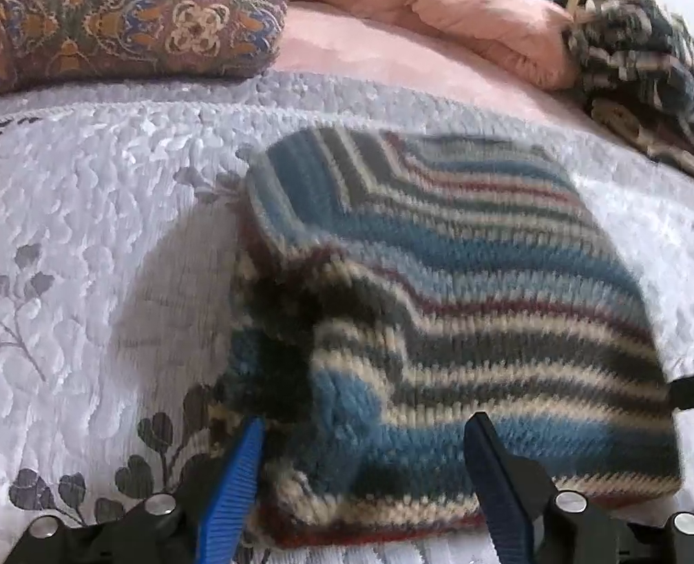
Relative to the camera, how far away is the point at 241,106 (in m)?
0.402

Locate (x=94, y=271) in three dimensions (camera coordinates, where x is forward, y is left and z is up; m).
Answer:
(0.230, 0.157, 0.009)

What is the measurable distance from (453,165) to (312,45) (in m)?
0.500

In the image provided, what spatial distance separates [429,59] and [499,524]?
31.55 inches

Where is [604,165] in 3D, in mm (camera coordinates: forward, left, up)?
(540, -386, 184)

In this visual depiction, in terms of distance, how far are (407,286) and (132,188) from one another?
9.08 inches

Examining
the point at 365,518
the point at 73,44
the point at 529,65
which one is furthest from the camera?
the point at 529,65

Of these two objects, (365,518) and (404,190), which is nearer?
(365,518)

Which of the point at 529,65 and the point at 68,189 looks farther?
the point at 529,65

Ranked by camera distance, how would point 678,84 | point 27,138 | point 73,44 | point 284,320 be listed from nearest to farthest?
point 284,320
point 27,138
point 73,44
point 678,84

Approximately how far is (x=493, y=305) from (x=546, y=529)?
13.7cm

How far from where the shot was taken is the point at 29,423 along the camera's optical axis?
155 millimetres

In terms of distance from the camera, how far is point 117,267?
23.5 cm

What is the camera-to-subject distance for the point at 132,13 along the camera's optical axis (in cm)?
33.9

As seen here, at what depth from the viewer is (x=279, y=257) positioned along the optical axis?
16.6 centimetres

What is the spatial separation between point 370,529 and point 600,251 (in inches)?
7.94

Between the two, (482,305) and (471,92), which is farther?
(471,92)

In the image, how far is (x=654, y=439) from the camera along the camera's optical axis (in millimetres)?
175

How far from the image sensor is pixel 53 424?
15.9 cm

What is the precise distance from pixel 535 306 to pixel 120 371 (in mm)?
213

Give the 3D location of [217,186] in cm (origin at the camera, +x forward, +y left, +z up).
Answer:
(30.9, 9.9, 7.4)

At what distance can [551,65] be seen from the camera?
707mm

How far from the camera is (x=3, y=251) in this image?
0.731 ft
